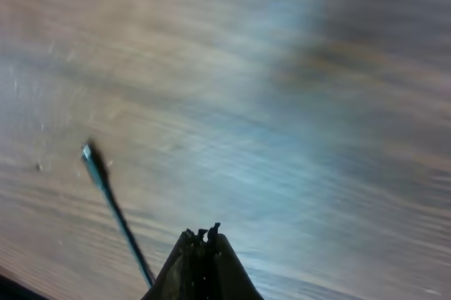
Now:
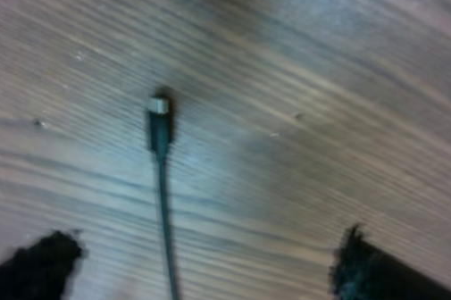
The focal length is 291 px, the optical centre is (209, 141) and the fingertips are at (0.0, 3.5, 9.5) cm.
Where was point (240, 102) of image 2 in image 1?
[133, 142]
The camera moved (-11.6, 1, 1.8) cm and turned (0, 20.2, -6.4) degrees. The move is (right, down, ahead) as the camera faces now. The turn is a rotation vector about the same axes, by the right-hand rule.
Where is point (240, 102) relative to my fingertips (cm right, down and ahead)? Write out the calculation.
In image 1: (133, 142)
Lens distortion: small
Corrected for the turn = (133, 142) rotated by (0, -20.2, 6.4) degrees = (7, 126)
Disparity in x = 7 − 240 = -233 px
Pixels from centre = 7 − 209 = -202 px
Depth = (focal length × move right − pixels from centre × move ahead) / disparity = (291 × (-11.6) − (-202) × 1.8) / (-233) = (-3375.6 − (-363.6)) / (-233) = -3012 / (-233) = 12.9 cm
Right of the camera = (x − centre x) × depth / focal length = (240 − 209) × 12.9 / 291 = 1.4 cm
Down from the camera = (y − centre y) × depth / focal length = (102 − 141) × 12.9 / 291 = -1.7 cm
Offset = (right, down, depth) − fingertips = (1.4, -1.7, 12.9) − (0.0, 3.5, 9.5) = (1.4, -5.2, 3.4) cm
Between the fingers? no
